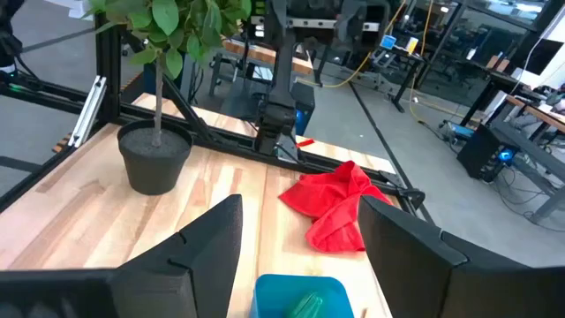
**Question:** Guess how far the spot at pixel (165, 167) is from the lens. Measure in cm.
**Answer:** around 46.5 centimeters

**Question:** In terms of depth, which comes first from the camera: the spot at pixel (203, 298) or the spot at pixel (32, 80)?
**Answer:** the spot at pixel (203, 298)

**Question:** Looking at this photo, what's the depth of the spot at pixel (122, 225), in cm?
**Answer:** around 44.1 centimeters

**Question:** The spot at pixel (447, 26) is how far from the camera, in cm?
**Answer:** around 428.4 centimeters

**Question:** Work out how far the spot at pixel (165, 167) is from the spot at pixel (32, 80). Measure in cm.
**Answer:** around 45.4 centimeters

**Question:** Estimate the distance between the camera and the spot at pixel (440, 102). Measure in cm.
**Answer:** around 493.7 centimeters

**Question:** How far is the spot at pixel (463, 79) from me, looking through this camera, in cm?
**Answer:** around 466.5 centimeters

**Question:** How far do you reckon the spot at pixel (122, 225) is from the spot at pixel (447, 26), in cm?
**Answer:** around 517.7 centimeters

